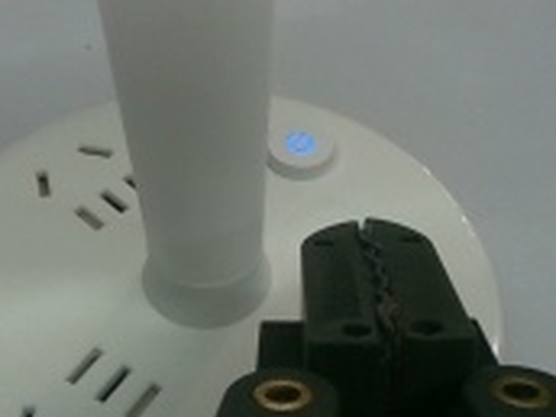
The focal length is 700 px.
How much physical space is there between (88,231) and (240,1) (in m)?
0.071

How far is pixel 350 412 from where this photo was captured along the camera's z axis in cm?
7.5

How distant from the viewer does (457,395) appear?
0.244 feet

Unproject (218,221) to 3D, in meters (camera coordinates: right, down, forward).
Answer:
(-0.009, 0.002, 0.113)

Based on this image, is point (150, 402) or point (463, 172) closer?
point (150, 402)

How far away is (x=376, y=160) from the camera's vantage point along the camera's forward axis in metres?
0.161

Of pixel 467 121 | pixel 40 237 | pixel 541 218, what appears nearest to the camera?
pixel 40 237

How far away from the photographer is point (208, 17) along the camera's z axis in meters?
0.085

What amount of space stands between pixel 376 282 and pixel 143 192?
43 mm

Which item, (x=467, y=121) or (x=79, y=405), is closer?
(x=79, y=405)

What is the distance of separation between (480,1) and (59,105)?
0.154 m

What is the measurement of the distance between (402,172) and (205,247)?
6.0cm

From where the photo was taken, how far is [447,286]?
8.7cm

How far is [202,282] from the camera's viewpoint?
12.3 centimetres

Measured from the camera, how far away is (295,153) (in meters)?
0.157

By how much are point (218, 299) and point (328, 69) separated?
12.4 centimetres

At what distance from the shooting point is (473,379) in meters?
0.073

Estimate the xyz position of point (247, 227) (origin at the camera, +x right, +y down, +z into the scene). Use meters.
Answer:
(-0.005, 0.003, 0.118)

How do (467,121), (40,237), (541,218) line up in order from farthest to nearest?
(467,121) > (541,218) > (40,237)

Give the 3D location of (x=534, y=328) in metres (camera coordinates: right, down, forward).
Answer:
(0.062, 0.029, 0.167)

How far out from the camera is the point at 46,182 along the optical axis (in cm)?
15.2

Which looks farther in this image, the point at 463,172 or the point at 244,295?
the point at 463,172

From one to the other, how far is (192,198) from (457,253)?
62 mm
